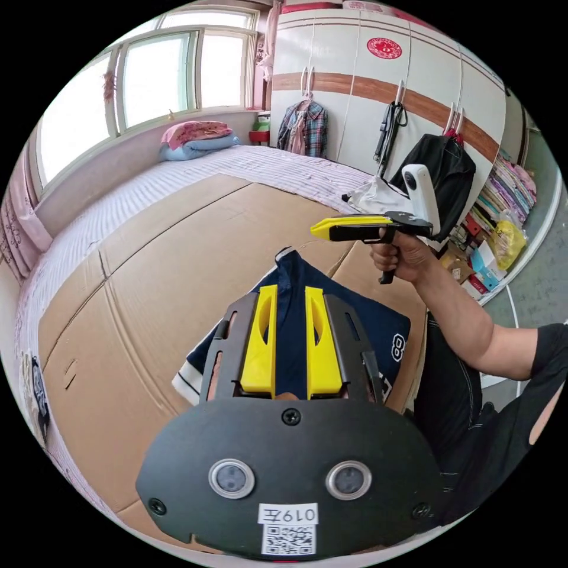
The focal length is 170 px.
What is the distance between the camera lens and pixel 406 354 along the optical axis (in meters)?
0.30

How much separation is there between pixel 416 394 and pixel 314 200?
0.70m

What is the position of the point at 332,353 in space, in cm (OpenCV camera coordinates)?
(2.2, 3.2, 7.6)

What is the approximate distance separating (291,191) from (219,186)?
347 mm

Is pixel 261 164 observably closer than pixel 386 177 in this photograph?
Yes

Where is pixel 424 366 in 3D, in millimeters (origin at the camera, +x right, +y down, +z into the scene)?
(319, 181, 281)

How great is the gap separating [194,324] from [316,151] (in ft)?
6.98

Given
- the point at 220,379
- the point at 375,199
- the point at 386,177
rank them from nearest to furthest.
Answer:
1. the point at 220,379
2. the point at 375,199
3. the point at 386,177

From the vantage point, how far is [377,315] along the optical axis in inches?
11.01

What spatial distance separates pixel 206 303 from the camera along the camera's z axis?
32.9 centimetres

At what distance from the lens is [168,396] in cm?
21.7

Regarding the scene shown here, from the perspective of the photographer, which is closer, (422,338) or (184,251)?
(422,338)

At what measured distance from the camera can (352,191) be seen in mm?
666

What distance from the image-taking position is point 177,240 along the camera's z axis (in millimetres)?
440

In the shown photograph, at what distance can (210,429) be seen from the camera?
1.58 inches

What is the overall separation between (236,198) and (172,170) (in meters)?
0.98

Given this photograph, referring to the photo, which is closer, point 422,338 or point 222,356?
point 222,356

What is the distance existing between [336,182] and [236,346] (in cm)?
102.1

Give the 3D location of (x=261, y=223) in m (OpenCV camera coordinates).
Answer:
(-0.081, -0.201, 0.494)

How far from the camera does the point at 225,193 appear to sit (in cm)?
62.1

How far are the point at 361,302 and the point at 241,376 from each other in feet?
0.94

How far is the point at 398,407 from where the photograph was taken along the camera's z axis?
0.784 feet

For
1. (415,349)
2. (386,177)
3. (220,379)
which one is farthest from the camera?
(386,177)
